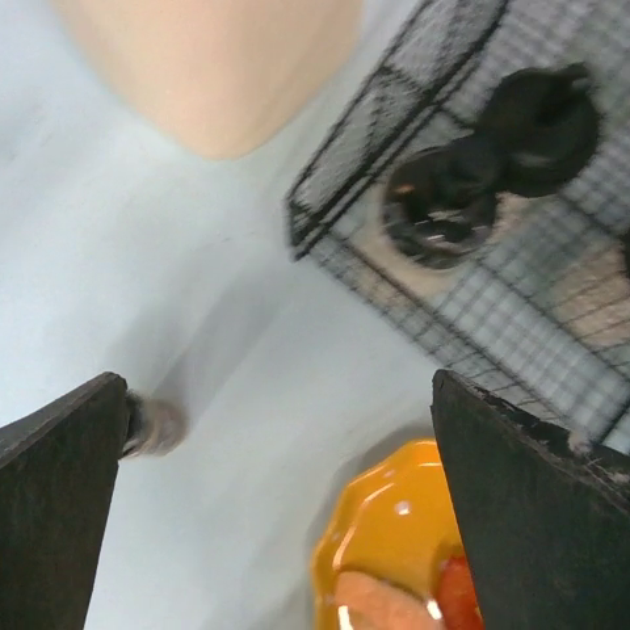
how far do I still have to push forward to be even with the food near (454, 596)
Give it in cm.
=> 0.5 centimeters.
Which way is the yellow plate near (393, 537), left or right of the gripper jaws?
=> Right.
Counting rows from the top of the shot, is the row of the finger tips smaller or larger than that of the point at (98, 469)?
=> Smaller.
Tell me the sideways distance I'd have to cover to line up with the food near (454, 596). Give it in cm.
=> 10.9 centimeters right.
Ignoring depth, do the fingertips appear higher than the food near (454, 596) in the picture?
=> Yes.
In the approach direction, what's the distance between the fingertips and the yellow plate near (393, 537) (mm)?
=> 42 millimeters.
